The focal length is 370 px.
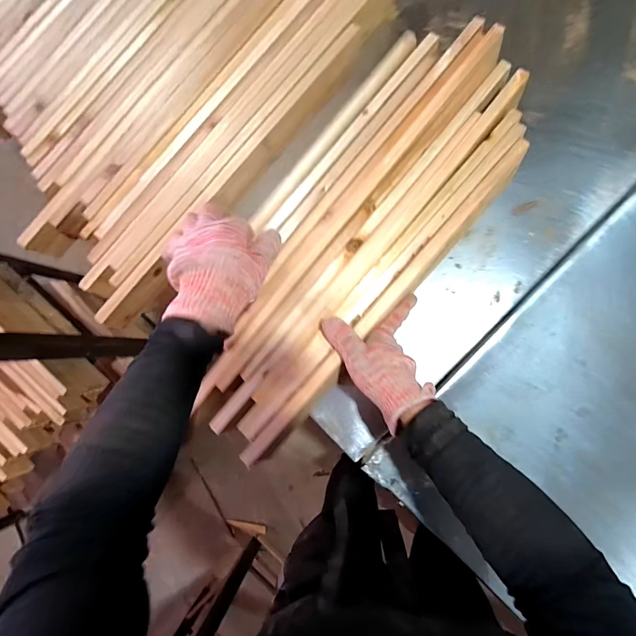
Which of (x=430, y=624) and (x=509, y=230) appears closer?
(x=430, y=624)

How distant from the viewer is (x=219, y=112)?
49.3cm

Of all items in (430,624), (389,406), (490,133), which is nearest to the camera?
(430,624)

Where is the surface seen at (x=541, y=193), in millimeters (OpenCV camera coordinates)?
(297, -165, 477)

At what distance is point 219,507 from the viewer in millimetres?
1235

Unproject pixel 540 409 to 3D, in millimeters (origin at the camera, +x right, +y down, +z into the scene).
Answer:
(284, 117, 449)

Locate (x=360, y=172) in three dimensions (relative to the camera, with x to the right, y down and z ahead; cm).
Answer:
(5.4, -17.8, 45.5)

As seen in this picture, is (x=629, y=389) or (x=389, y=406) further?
(x=629, y=389)

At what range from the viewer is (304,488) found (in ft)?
3.956

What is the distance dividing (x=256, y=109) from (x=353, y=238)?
0.216 meters

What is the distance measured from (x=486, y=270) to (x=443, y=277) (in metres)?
0.055

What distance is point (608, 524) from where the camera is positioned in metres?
0.428

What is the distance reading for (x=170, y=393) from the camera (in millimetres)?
306

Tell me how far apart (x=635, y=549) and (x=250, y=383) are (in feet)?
1.706

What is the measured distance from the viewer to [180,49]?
509 mm

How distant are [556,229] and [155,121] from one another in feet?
1.783

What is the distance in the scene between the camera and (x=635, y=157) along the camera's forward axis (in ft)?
1.539

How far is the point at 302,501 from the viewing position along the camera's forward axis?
3.949ft

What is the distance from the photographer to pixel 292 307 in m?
0.449

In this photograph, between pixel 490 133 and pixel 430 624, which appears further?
pixel 490 133

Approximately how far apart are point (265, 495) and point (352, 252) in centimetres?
106.7

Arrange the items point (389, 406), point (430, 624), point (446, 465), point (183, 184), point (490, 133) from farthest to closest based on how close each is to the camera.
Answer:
point (183, 184) > point (490, 133) > point (389, 406) > point (446, 465) > point (430, 624)

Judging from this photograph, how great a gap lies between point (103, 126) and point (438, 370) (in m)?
0.544
